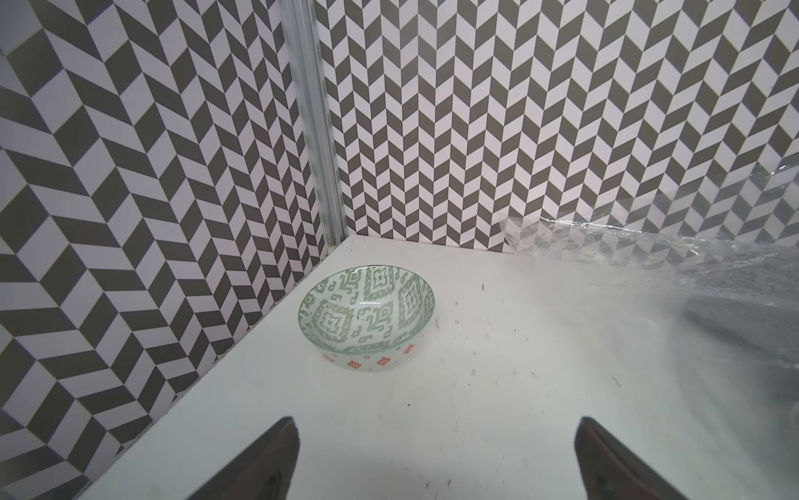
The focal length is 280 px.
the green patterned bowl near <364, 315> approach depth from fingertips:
20.5 cm
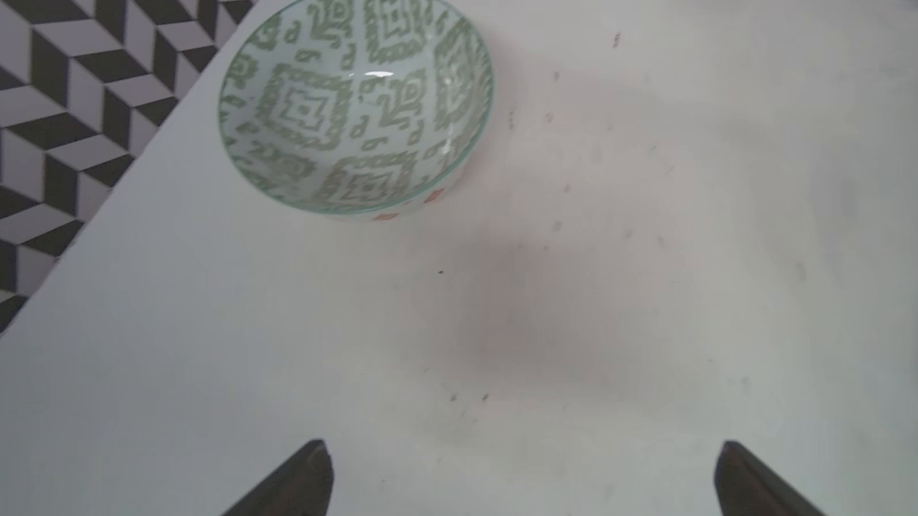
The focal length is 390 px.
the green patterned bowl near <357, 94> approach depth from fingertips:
19.6 cm
